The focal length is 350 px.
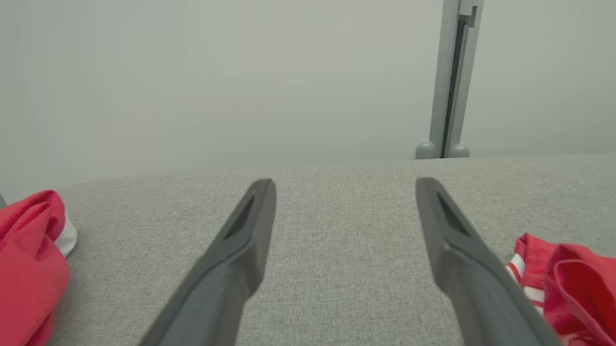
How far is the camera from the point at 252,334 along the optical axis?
0.727ft

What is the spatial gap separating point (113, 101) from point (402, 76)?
0.556 m

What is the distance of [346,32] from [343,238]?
44.9 cm

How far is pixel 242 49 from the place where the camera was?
65.0 centimetres

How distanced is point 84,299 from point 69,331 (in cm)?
2.7

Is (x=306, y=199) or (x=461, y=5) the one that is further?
(x=461, y=5)

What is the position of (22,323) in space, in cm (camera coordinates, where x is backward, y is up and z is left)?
(-20.0, -7.9, 14.9)

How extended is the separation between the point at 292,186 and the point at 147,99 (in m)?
0.471

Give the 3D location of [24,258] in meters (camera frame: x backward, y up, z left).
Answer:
(-0.236, -0.053, 0.174)

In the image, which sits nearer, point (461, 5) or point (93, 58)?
point (461, 5)

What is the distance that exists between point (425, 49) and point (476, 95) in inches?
5.38

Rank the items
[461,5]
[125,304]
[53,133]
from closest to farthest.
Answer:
[125,304] → [461,5] → [53,133]

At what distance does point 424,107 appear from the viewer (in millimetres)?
678

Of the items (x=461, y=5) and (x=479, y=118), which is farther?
(x=479, y=118)

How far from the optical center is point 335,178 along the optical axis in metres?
0.385

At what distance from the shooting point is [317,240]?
28.9cm

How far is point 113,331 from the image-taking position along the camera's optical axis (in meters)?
0.237

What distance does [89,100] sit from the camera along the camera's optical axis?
2.375 feet

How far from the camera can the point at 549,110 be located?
642mm

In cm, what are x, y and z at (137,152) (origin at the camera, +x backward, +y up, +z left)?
(-77.7, 4.4, 35.0)

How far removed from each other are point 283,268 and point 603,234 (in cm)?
25.5

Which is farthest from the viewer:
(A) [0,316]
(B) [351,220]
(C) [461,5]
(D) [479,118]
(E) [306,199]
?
(D) [479,118]

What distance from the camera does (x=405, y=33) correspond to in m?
0.610
